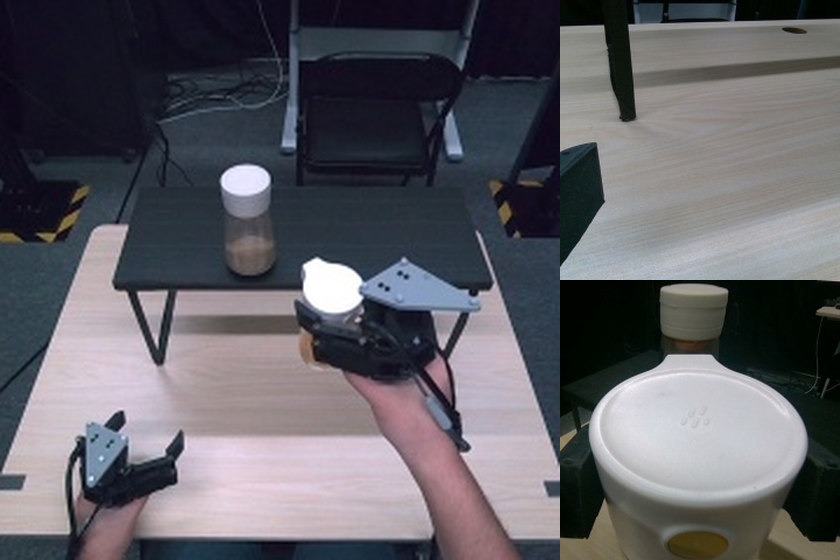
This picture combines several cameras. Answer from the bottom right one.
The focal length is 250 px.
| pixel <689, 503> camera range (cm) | 6 |
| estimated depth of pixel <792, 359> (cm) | 242 |
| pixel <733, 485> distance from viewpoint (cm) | 6 |
